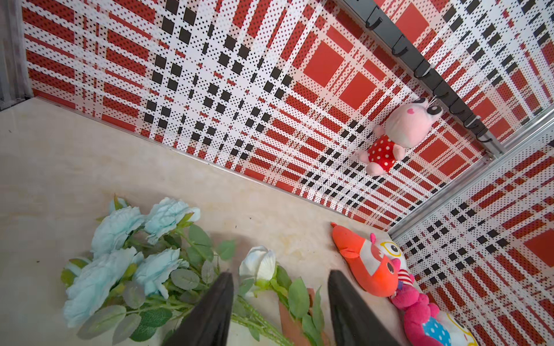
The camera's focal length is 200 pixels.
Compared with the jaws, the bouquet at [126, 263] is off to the left.
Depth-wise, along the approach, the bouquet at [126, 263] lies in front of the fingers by 6.8 cm.
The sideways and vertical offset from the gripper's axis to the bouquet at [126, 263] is 14.9 cm left and 7.1 cm down.
